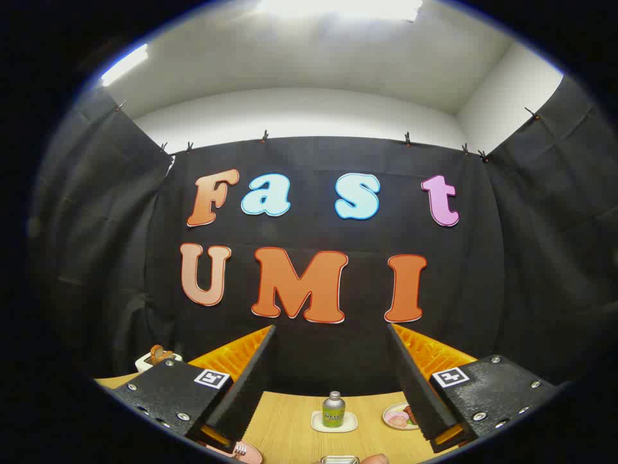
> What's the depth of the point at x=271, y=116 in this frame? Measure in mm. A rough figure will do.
1674
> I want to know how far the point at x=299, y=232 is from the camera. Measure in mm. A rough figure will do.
808
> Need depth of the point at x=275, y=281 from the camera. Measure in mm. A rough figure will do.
763
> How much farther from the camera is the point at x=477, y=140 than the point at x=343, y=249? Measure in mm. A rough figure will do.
720
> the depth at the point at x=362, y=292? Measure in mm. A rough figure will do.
705
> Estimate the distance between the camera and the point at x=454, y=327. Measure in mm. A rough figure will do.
604
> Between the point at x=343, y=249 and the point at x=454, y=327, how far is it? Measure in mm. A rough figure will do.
587
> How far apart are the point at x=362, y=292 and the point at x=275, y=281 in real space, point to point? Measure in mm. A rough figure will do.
325
